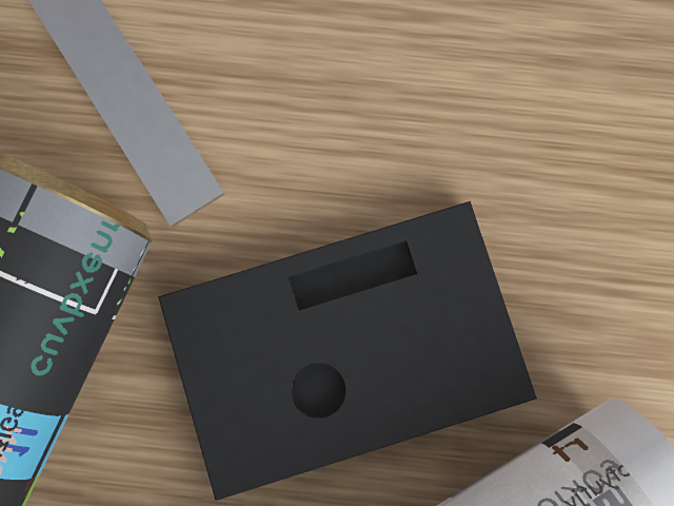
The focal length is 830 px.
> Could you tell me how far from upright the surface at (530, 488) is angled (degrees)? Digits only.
34
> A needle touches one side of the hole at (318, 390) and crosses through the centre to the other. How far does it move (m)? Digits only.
0.019
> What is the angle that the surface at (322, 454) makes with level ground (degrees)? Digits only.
0
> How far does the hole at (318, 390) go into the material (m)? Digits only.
0.008
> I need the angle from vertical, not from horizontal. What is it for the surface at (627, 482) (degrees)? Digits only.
55
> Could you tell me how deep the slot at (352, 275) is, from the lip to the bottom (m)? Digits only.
0.007
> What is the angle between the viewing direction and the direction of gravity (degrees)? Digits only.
8
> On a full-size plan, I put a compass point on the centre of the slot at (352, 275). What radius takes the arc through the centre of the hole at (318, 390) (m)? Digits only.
0.041
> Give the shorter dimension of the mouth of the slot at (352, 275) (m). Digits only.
0.012
